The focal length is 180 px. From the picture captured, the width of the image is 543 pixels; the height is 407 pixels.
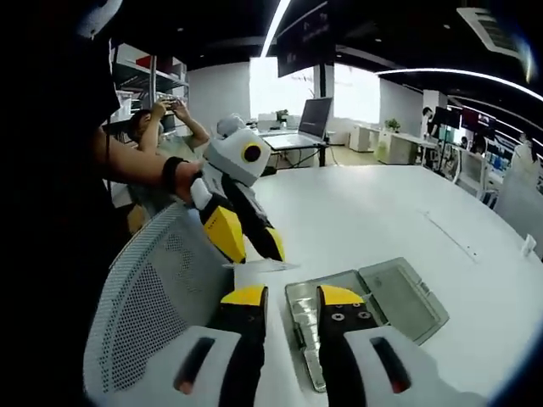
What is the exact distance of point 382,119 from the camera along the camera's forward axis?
15.232 feet

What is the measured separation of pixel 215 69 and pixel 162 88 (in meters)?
2.115

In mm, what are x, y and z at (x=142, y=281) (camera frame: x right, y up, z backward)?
(-170, -89, -149)

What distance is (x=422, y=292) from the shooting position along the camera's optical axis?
0.218 metres

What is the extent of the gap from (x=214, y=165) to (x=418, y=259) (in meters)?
0.438

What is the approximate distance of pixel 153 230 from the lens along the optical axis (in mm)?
196

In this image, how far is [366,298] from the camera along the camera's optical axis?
0.696ft

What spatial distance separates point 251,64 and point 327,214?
4.915 metres

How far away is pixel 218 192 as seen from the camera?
0.165 metres

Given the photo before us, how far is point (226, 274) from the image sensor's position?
309 mm

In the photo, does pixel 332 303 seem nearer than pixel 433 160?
Yes

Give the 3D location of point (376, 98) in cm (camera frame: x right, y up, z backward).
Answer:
(286.5, 339.4, -433.6)

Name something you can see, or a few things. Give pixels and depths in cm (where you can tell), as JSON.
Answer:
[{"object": "grey mesh chair", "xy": [144, 297]}, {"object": "open lid", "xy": [373, 297], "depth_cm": 21.1}, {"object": "monitor", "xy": [312, 119], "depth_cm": 93.2}, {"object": "divider", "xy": [259, 265]}]

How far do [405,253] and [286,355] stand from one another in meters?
0.328

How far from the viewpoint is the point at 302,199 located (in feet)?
1.861

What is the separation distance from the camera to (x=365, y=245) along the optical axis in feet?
1.219

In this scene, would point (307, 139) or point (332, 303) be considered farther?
point (307, 139)

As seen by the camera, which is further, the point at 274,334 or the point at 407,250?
the point at 407,250
